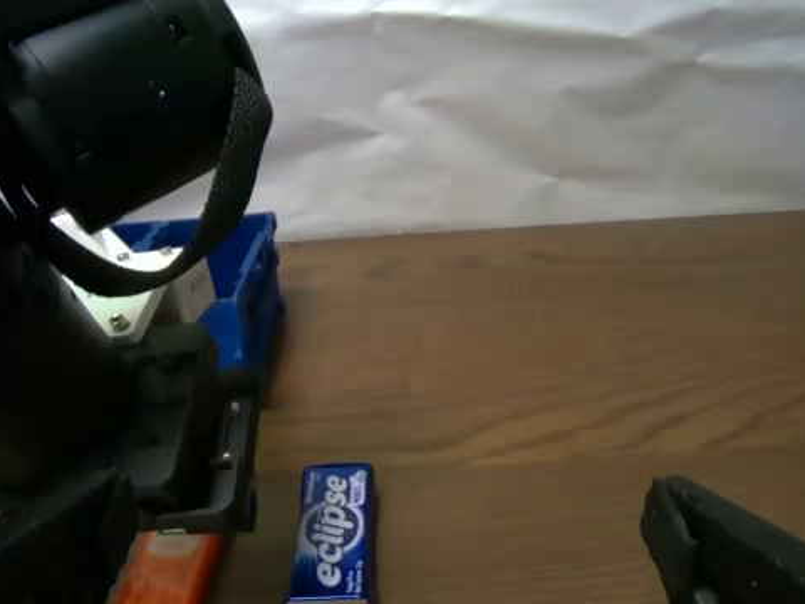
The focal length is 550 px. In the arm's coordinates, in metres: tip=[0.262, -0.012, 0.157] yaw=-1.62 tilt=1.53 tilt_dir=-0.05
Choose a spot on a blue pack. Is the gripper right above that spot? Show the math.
Blue pack: at (334, 532)
Spot straight below the gripper: below the picture
Gap right in the picture: about -0.040 m
Gap up in the picture: about 0.097 m
Picture right, in the arm's axes = (cos(yaw), sin(yaw)) = (cos(-1.62), sin(-1.62)) = (-0.049, -0.999)
Picture up, in the arm's axes = (-sin(yaw), cos(yaw)) = (0.999, -0.049)
Move = gap right * picture right + gap up * picture up = -0.040 * (-0.049, -0.999) + 0.097 * (0.999, -0.049) = (0.099, 0.035) m
Target = tip + move = (0.262, -0.012) + (0.099, 0.035) = (0.361, 0.023) m
Length of the move = sqrt(0.099^2 + 0.035^2) = 0.105 m
Lined up (within 0.02 m)? 0.105 >= 0.02, so no
